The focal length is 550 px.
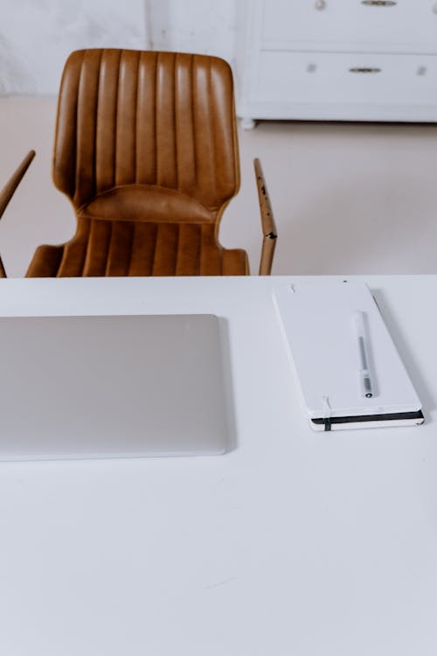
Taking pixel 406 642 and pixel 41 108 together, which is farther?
pixel 41 108

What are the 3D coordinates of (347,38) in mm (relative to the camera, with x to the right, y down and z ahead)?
(579, -1297, 2463)

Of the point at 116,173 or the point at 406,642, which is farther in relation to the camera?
the point at 116,173

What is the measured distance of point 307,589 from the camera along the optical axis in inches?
24.8

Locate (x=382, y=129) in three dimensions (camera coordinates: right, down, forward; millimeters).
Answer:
(863, -1047, 2887)

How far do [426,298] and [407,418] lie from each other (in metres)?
0.31

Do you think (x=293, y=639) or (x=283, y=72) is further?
(x=283, y=72)

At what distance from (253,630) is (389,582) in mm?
170

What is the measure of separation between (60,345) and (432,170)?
7.71ft

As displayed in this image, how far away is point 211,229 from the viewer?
1.58 metres

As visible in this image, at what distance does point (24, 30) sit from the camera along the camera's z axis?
2732mm

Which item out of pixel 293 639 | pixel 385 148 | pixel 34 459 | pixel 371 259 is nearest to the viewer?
pixel 293 639

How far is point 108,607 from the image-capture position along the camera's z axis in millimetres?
610

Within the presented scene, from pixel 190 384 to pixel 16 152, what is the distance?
7.11ft

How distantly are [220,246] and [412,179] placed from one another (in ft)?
4.81

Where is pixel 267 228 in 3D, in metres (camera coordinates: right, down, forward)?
(0.12, -0.24, 1.31)

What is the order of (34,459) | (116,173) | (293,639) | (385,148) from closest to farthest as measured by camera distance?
(293,639) < (34,459) < (116,173) < (385,148)

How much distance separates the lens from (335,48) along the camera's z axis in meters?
2.49

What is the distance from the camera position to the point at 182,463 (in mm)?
741

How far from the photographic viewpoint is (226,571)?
2.10 feet

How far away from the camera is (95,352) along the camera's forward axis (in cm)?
86

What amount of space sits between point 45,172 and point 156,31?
0.99m

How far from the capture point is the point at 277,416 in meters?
0.81
